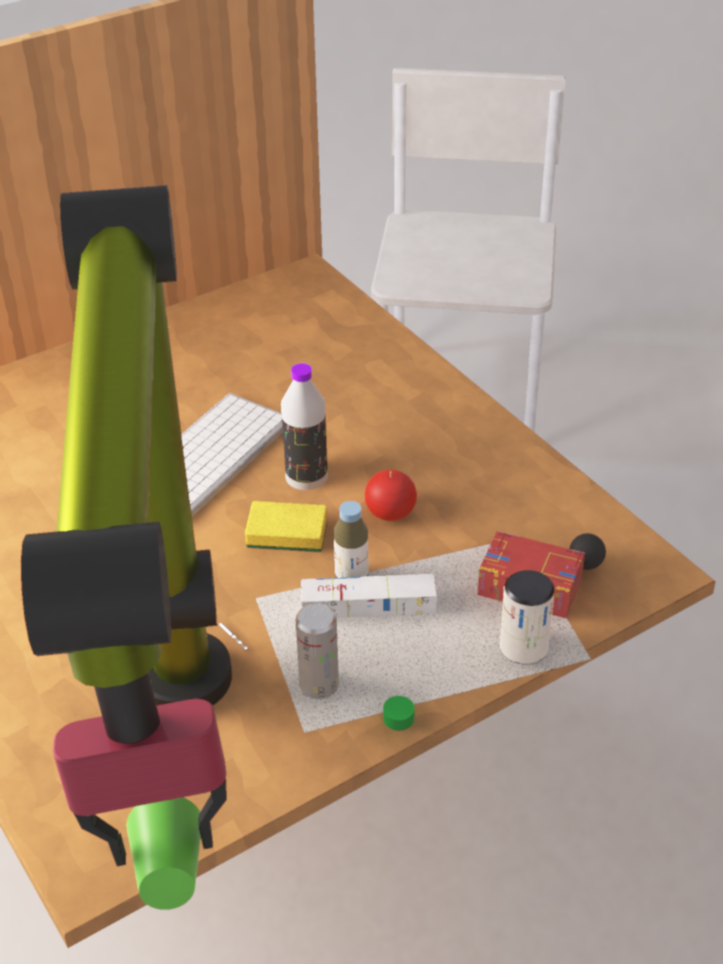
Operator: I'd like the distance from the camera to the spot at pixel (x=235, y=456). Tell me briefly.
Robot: 2.21 m from the camera.
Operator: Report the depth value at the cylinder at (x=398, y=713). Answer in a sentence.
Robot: It's 1.81 m away.
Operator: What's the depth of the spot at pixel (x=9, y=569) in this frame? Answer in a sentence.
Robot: The spot at pixel (x=9, y=569) sits about 2.05 m away.
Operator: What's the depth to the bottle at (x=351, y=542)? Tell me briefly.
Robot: Estimated at 1.94 m.
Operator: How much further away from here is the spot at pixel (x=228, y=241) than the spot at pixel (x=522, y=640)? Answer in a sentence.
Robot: The spot at pixel (x=228, y=241) sits 0.70 m further back.
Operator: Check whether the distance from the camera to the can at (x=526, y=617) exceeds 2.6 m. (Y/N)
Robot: N
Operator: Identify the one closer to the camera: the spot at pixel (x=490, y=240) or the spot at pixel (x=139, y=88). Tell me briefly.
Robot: Should be the spot at pixel (x=139, y=88).
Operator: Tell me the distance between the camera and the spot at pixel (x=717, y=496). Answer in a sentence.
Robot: It's 3.49 m away.
